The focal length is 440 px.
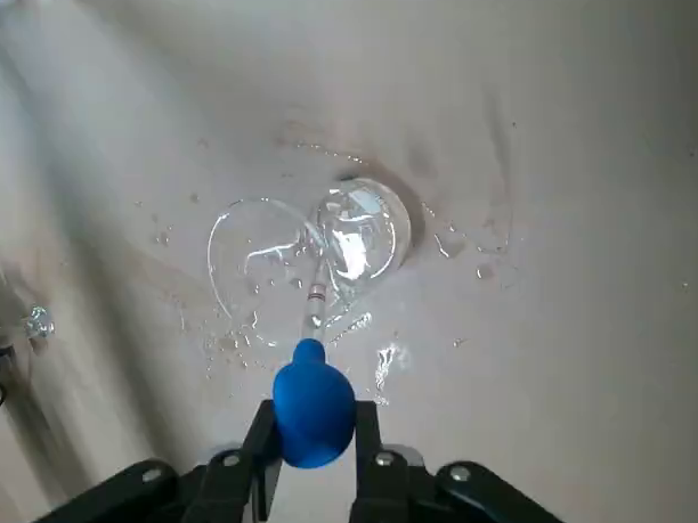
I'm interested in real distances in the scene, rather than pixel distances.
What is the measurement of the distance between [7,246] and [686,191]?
81.0 centimetres

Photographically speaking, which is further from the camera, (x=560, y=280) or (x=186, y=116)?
(x=186, y=116)

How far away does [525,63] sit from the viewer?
268 millimetres

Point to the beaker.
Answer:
(365, 234)

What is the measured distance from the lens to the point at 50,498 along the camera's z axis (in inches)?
33.43

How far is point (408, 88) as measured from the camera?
0.305m

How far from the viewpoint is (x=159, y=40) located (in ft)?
1.322

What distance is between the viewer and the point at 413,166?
0.319m

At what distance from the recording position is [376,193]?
0.338 metres

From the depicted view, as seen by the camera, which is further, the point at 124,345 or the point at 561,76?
the point at 124,345

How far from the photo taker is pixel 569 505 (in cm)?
33.2

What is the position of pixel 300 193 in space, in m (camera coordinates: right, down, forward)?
(-0.041, -0.057, 0.372)

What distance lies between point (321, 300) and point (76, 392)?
1.688 ft

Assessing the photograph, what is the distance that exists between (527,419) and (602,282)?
0.395 feet

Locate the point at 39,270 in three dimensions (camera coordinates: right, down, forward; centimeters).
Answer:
(-44.4, 1.3, 62.4)

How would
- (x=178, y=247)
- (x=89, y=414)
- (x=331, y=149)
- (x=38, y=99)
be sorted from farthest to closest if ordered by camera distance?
(x=89, y=414) → (x=38, y=99) → (x=178, y=247) → (x=331, y=149)

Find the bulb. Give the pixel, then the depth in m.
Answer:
(314,408), 0.134 m

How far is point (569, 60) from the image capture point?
0.842 ft

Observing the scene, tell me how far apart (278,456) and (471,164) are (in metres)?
0.230
